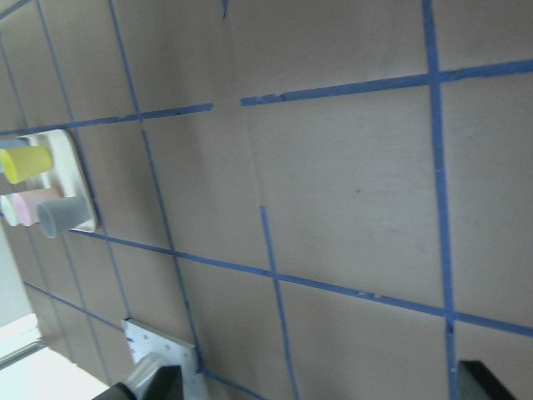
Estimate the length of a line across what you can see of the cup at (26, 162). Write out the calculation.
Actual size ≈ 6.2 cm
Edge pixels: (21, 147), (31, 176)
Size in the image = √((31 − 21)² + (176 − 147)²) = 31 px
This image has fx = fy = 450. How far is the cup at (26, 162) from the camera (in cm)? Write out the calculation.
Distance = focal length × actual size ÷ size in the image = 450 × 6.2 ÷ 31 = 90.0 cm
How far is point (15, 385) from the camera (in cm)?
143.0
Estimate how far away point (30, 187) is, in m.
1.13
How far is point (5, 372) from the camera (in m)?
1.46
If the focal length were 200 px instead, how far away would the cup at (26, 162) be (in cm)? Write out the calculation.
Distance = focal length × actual size ÷ size in the image = 200 × 6.2 ÷ 31 = 40.0 cm
